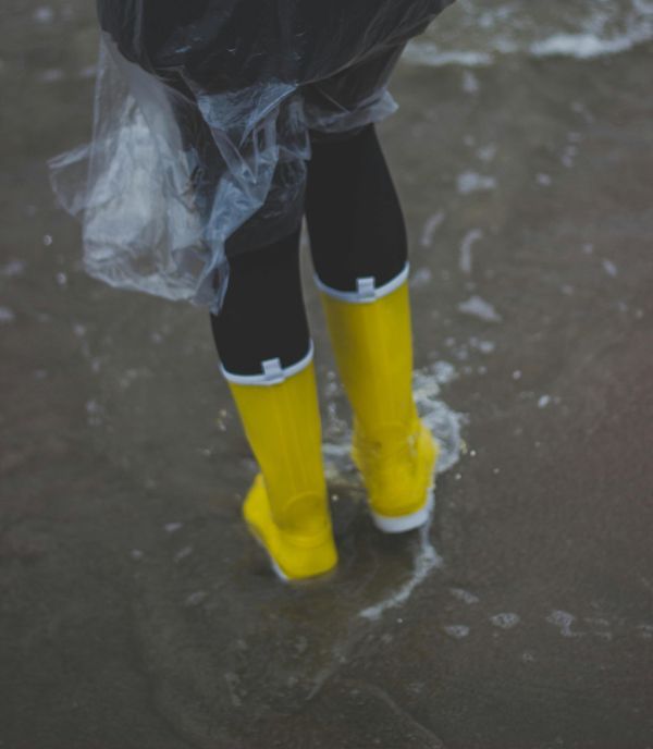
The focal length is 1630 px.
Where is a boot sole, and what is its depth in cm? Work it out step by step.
Pixel: (405, 519)
Edge pixels: (378, 528), (434, 503)
Span in pixels = √((434 - 378)² + (528 - 503)²) = 61 px
Real span ≈ 8.6 cm
Depth = focal length · real span / span in pixels = 1630 · 8.6 / 61 = 229.8 cm
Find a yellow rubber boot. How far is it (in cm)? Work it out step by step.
Pixel: (382, 400)
Edge pixels: (360, 280), (406, 528)
Span in pixels = √((406 - 360)² + (528 - 280)²) = 252 px
Real span ≈ 33.7 cm
Depth = focal length · real span / span in pixels = 1630 · 33.7 / 252 = 218.0 cm
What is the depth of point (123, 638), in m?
2.171
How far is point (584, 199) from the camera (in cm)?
289.6
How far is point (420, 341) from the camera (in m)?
2.630
